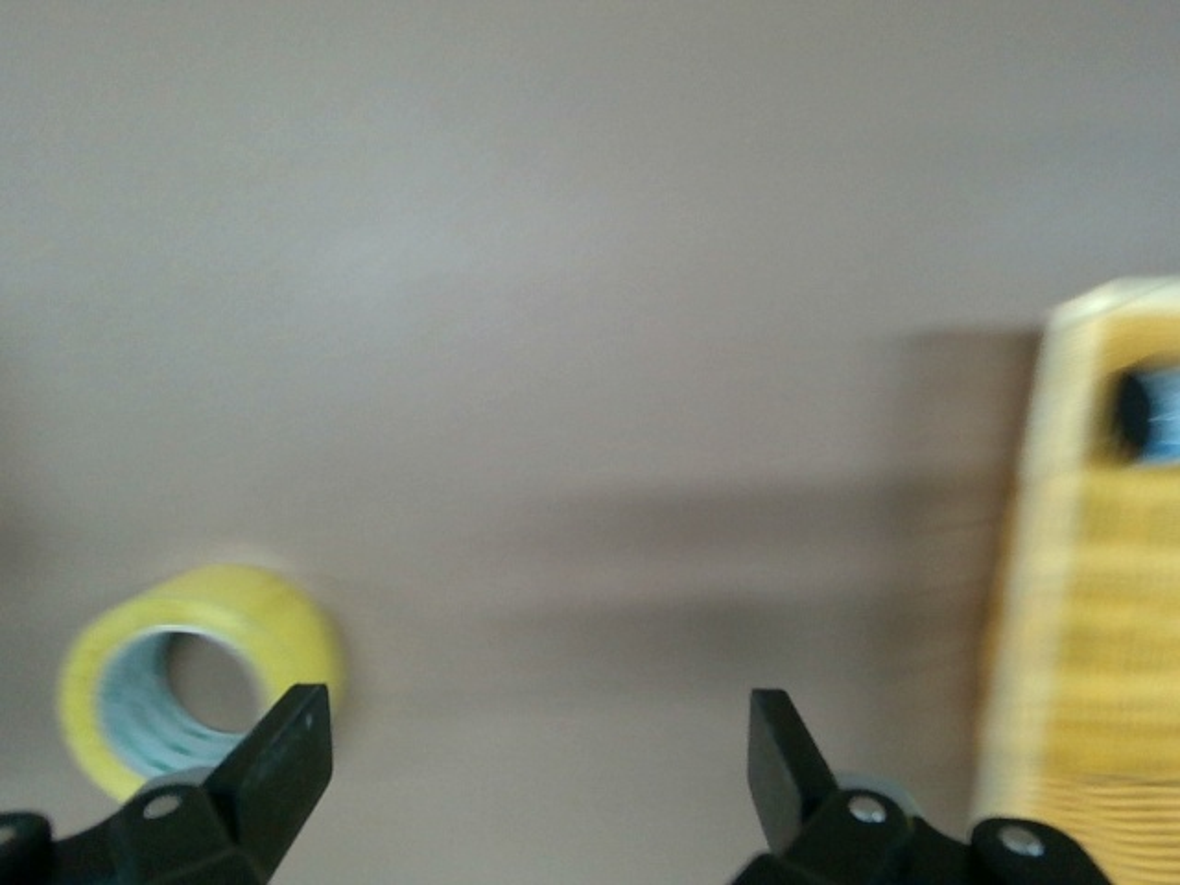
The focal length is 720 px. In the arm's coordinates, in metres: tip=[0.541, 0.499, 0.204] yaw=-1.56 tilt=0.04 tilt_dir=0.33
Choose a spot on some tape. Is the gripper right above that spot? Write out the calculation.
Tape: at (129, 732)
Going straight down, the gripper lands at: (574, 528)
Offset right in the picture ≈ -0.210 m
Offset up in the picture ≈ -0.088 m
Picture right, in the arm's axes = (cos(yaw), sin(yaw)) = (cos(-1.56), sin(-1.56)) = (0.011, -1.000)
Picture up, in the arm's axes = (-sin(yaw), cos(yaw)) = (1.000, 0.011)
Move = offset right · picture right + offset up · picture up = -0.210 · (0.011, -1.000) + (-0.088) · (1.000, 0.011) = (-0.090, 0.209) m
New position = tip + move = (0.541, 0.499) + (-0.090, 0.209) = (0.451, 0.708) m
Length of the move = √((-0.090)² + 0.209²) = 0.228 m
Lined up (within 0.02 m)? 0.228 ≥ 0.02, so no
